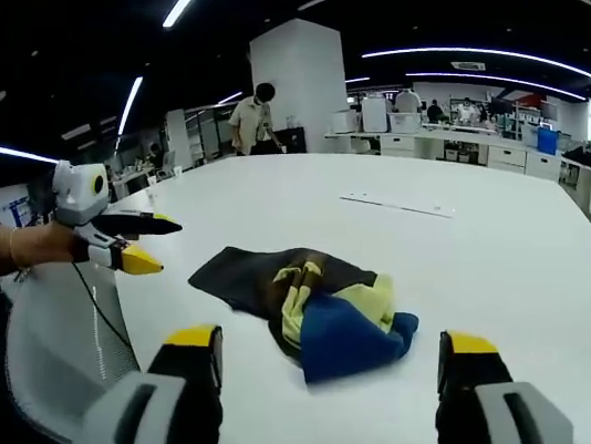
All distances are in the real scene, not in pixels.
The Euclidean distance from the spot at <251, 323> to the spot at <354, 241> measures 0.23 m.
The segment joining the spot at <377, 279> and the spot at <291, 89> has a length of 3.02 m.
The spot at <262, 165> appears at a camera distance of 1.31 m.
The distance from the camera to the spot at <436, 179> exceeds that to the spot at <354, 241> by 0.26 m.
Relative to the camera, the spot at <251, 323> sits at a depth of 0.27 m.
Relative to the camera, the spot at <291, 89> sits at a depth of 2.69 m.
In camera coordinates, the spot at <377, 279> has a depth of 0.26 m.
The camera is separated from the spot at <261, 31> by 2.59 m.
